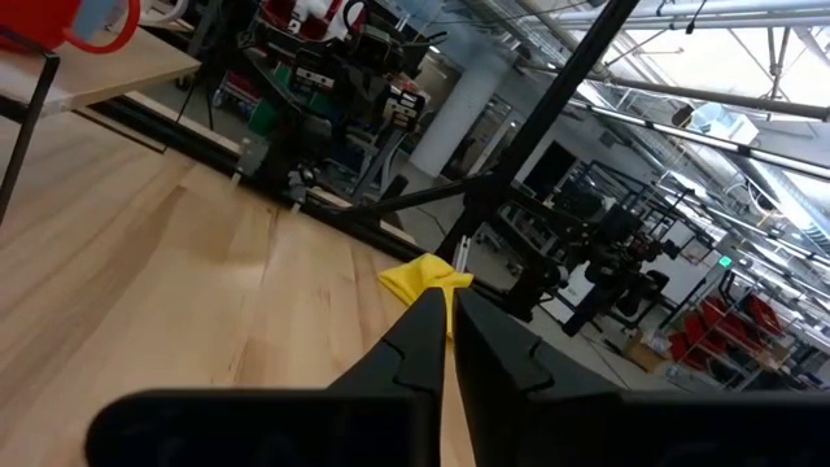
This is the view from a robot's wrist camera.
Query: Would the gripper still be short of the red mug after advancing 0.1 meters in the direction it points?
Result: Yes
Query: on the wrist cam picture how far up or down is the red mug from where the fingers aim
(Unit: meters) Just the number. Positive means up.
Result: 0.093
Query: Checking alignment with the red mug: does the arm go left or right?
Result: left
